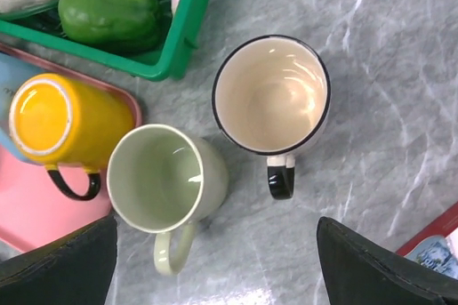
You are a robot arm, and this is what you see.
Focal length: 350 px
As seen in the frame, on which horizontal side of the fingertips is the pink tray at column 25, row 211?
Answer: left
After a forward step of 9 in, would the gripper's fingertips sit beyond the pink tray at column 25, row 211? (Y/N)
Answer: Y
